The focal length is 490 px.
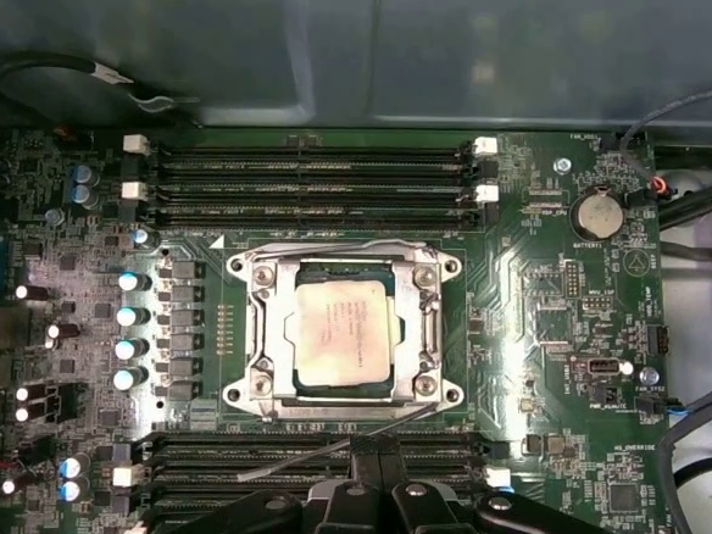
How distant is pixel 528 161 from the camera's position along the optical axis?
0.725 feet

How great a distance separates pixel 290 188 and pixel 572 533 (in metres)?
0.164

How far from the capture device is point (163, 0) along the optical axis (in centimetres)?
13.6

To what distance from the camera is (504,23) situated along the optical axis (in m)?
0.144

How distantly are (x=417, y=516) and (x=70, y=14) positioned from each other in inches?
6.53

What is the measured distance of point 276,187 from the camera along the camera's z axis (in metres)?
0.215

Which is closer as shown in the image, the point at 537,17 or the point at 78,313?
the point at 537,17

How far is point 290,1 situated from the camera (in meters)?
0.135

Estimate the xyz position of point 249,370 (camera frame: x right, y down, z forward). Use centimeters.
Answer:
(-4.5, 4.3, 20.3)

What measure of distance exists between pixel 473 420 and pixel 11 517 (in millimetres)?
200

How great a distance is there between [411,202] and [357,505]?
0.137m

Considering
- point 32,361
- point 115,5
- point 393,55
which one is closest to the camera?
point 115,5

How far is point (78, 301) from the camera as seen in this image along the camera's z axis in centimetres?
20.8

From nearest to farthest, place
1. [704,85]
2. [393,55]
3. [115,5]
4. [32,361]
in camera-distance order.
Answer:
1. [115,5]
2. [393,55]
3. [704,85]
4. [32,361]

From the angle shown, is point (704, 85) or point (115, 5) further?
point (704, 85)

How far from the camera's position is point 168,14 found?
0.142 m

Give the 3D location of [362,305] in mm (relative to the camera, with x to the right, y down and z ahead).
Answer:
(3, 16, 204)

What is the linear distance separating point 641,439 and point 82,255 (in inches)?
10.17

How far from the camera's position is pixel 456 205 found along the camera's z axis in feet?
0.702

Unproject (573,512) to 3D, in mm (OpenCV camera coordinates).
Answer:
(94, 106, 208)

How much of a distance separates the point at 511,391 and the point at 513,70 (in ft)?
0.430

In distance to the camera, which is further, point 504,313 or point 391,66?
point 504,313

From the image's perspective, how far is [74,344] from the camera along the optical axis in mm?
205
